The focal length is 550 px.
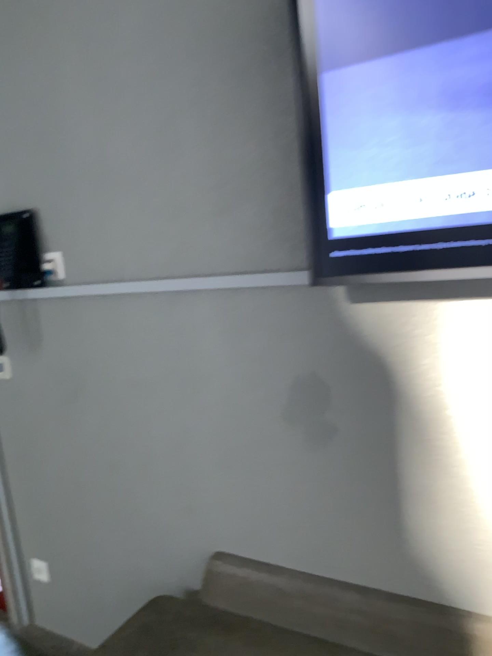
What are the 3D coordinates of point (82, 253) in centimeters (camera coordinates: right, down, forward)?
(-51, -23, 172)

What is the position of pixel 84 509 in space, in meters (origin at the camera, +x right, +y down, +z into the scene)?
(-0.57, 0.65, 1.95)

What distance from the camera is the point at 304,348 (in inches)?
54.5

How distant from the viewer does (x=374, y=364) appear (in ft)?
4.26

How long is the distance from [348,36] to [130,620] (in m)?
1.65

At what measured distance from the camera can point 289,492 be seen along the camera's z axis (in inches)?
58.5

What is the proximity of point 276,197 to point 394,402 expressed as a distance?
563mm

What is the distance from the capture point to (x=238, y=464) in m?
1.56

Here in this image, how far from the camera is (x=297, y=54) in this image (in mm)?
1245

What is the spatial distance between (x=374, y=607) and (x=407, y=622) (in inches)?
3.3

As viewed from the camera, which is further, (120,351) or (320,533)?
(120,351)

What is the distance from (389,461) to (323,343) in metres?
0.32

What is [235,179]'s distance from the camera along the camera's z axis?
4.57ft

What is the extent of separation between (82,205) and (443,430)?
120cm

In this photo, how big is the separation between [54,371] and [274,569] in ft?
3.18

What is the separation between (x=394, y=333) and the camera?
126 centimetres

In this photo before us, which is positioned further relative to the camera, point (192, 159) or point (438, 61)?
point (192, 159)

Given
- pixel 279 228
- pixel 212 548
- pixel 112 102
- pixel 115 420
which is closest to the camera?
pixel 279 228

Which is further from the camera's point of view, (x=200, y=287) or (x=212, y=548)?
(x=212, y=548)

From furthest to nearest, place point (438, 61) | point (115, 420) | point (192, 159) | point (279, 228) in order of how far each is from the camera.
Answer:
1. point (115, 420)
2. point (192, 159)
3. point (279, 228)
4. point (438, 61)

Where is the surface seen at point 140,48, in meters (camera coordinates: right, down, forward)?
(-0.28, -0.73, 1.46)

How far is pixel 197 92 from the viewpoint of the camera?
140 cm

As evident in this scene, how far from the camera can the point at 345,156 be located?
1.16 meters
